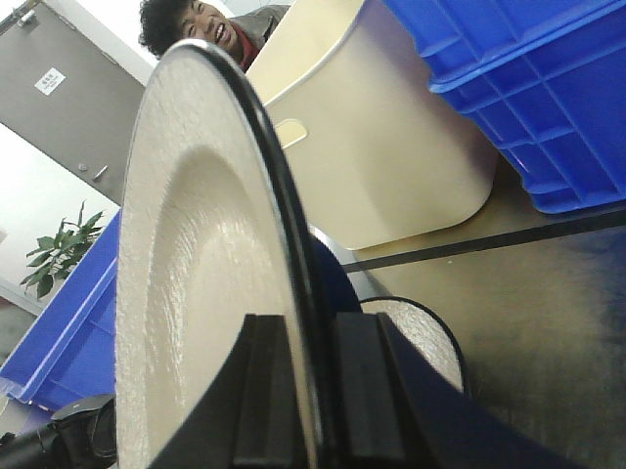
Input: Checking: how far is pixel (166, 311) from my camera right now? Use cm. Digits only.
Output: 22.8
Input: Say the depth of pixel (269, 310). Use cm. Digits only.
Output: 15.3
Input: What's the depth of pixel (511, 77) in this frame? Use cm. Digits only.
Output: 34.6
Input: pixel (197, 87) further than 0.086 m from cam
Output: Yes
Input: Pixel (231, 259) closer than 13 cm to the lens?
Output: No
